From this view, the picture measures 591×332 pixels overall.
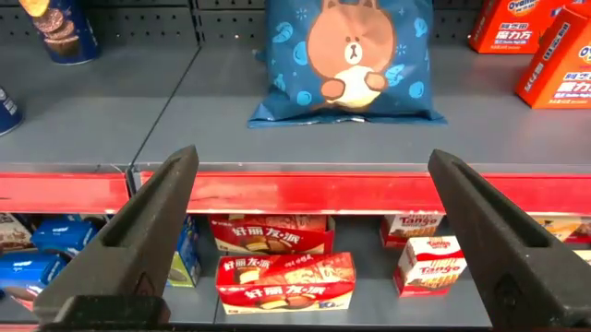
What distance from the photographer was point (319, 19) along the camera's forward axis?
1.009ft

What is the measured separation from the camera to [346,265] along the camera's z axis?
1.733ft

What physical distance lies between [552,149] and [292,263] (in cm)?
39.3

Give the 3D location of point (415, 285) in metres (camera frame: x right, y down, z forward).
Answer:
(0.239, 0.236, 0.586)

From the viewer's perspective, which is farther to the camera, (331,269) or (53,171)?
(331,269)

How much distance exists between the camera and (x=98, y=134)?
1.078 ft

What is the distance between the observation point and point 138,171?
0.291m

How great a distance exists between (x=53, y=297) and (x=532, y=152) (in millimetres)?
386

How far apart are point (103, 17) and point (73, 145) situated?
10.92 inches

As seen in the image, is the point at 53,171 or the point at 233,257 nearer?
the point at 53,171

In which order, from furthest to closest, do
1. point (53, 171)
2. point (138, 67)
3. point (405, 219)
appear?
1. point (405, 219)
2. point (138, 67)
3. point (53, 171)

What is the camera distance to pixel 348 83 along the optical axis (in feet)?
1.100

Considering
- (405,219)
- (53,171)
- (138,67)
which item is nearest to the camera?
(53,171)

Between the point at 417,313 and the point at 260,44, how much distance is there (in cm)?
57.8

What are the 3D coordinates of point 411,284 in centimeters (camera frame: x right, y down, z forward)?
(23.1, 23.3, 58.3)

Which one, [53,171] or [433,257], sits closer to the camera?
[53,171]

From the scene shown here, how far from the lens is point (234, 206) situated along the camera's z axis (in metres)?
0.307

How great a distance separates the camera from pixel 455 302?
1.959 feet

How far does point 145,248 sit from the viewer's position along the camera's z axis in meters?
0.077

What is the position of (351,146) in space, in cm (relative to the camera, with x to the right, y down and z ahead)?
(6.1, -2.0, 31.3)

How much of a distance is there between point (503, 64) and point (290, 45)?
1.196 ft

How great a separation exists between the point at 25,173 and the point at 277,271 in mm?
364

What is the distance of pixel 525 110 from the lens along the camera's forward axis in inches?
14.45
